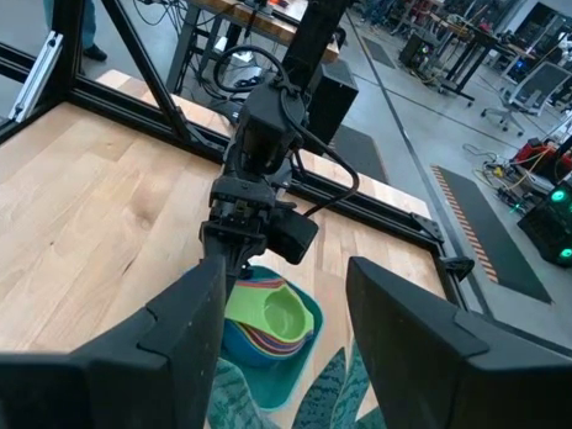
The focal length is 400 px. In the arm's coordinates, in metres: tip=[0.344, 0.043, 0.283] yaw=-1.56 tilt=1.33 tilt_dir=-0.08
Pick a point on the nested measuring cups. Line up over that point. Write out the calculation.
Nested measuring cups: pixel (269, 318)
Where the gripper would land: below the image
Error right in the image ≈ 0.091 m
Error up in the image ≈ 0.176 m
Image right, in the arm's axes = (cos(yaw), sin(yaw)) = (cos(-1.56), sin(-1.56)) = (0.011, -1.000)
Image up, in the arm's axes = (-sin(yaw), cos(yaw)) = (1.000, 0.011)
Move = error right * image right + error up * image up = 0.091 * (0.011, -1.000) + 0.176 * (1.000, 0.011) = (0.177, -0.089) m
New position = tip + move = (0.344, 0.043) + (0.177, -0.089) = (0.521, -0.046) m
Distance to move = sqrt(0.177^2 + (-0.089)^2) = 0.198 m
Lined up before the move (within 0.02 m)? 0.198 >= 0.02, so no
